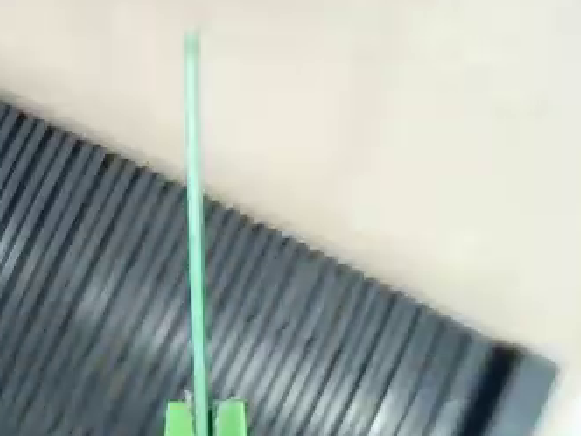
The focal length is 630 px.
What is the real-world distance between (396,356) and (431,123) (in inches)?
5.31

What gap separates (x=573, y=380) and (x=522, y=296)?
69mm

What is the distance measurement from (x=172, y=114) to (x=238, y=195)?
55 millimetres

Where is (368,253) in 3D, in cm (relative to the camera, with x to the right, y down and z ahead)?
(4.3, 1.9, 34.3)

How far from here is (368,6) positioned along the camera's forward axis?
0.36 m

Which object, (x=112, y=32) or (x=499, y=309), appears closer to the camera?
(x=112, y=32)

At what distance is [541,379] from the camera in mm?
312

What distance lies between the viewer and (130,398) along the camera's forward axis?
28.3 cm

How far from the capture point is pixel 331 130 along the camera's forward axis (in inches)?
13.59

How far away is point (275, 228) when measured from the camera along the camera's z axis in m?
0.31

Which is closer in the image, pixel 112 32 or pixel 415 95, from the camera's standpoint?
pixel 112 32

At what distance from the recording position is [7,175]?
0.28 m

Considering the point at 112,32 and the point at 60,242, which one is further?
the point at 112,32

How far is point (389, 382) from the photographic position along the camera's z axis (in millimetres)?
315

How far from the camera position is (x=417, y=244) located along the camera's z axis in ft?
1.15

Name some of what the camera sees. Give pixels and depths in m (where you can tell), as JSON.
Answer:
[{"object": "PCB", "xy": [193, 279]}, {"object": "rack", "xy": [55, 296], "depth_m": 0.280}]

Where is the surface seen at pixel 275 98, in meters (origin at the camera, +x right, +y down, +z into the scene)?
(-0.007, -0.064, 0.339)

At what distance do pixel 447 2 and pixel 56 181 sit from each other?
0.831ft
